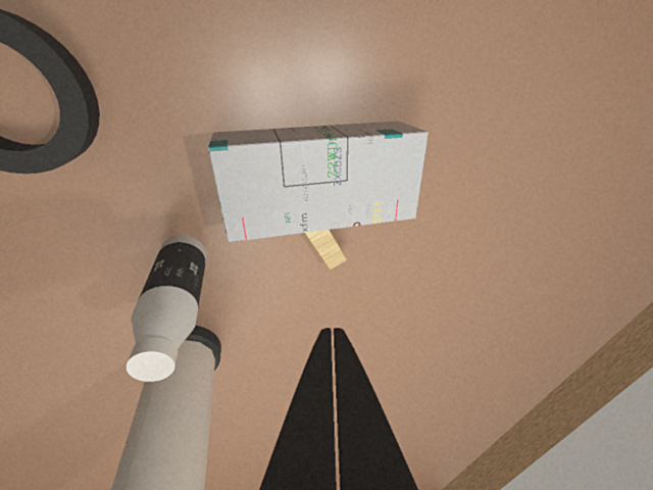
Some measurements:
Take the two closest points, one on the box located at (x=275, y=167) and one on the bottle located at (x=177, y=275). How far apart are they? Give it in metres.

0.046 m

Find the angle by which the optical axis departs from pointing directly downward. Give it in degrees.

33 deg

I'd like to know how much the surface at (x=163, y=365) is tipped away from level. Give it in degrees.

0 deg

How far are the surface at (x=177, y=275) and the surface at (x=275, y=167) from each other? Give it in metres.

0.128 m

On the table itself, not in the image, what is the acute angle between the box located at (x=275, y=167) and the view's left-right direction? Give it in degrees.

1 deg

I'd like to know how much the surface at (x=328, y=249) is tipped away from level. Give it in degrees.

0 deg

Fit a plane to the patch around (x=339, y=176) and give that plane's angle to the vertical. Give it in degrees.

90 deg

